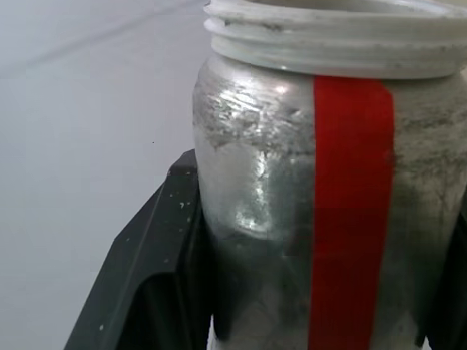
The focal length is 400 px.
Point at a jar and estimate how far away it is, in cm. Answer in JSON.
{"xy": [338, 198], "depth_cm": 5.4}
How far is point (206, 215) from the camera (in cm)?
6.4
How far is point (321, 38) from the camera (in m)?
0.053
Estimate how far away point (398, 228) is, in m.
0.056
